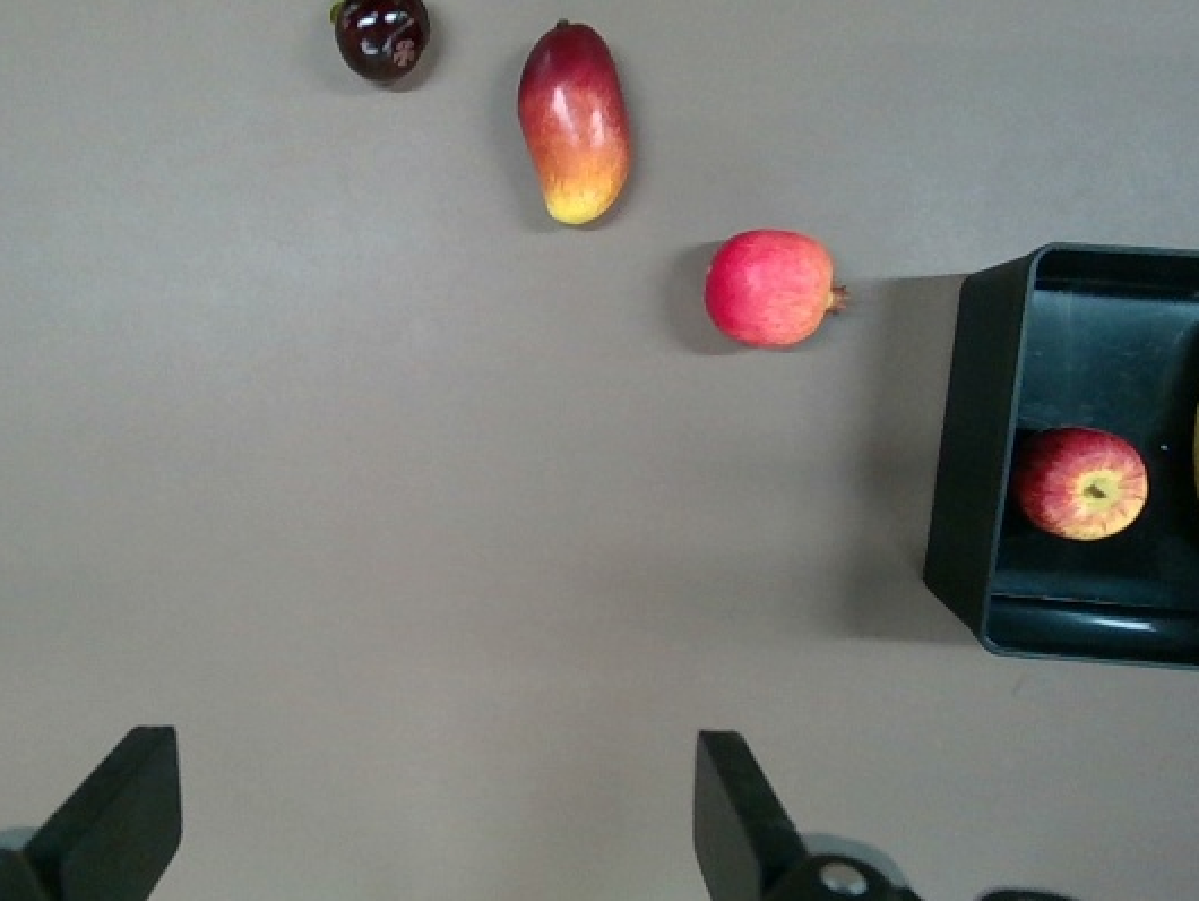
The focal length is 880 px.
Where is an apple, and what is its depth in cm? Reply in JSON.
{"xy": [1084, 485], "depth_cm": 53.9}
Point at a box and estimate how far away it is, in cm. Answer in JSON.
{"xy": [971, 460], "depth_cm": 54.9}
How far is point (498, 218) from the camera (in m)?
0.603
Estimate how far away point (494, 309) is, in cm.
61.1
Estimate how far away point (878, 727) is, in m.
0.637
